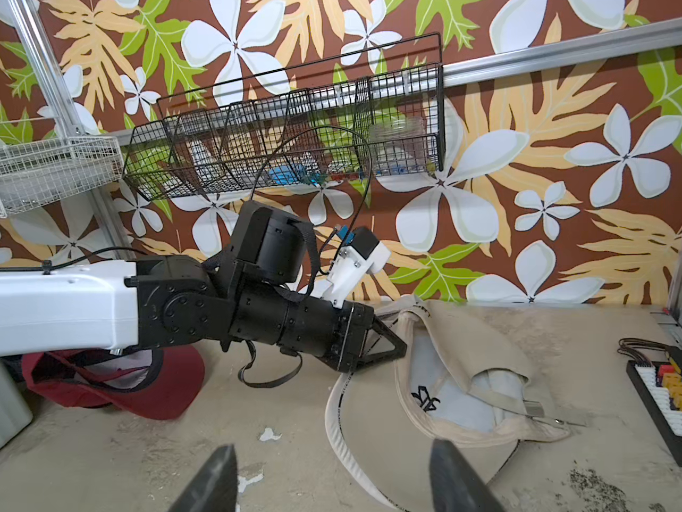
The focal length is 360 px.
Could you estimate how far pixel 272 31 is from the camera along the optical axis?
627 millimetres

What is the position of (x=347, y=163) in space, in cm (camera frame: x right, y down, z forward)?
(1.1, -16.1, 67.5)

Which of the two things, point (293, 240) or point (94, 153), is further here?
point (94, 153)

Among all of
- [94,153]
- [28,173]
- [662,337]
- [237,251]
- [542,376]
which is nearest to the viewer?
[237,251]

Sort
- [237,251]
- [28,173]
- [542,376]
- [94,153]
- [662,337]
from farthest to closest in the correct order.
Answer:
1. [94,153]
2. [28,173]
3. [662,337]
4. [542,376]
5. [237,251]

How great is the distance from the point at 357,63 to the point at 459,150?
8.75 inches

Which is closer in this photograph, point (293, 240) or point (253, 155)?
point (293, 240)

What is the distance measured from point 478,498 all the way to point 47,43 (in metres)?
1.07

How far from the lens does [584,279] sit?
0.66 metres

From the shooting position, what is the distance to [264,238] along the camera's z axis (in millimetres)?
330

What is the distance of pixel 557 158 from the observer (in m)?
0.59

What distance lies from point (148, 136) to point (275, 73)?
322 millimetres

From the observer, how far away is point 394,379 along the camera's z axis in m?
0.42

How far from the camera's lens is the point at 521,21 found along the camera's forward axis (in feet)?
1.74

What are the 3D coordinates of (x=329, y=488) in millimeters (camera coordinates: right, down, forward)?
(-14, 254, 417)

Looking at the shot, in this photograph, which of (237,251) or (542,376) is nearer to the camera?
(237,251)

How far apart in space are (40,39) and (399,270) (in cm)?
89.5

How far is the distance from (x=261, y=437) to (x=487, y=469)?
291mm

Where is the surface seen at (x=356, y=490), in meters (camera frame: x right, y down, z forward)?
(0.018, 0.251, 0.410)

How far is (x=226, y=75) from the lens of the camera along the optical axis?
2.238 feet

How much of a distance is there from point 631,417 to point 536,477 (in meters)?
0.15

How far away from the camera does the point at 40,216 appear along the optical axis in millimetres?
776

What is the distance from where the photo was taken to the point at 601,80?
534 millimetres
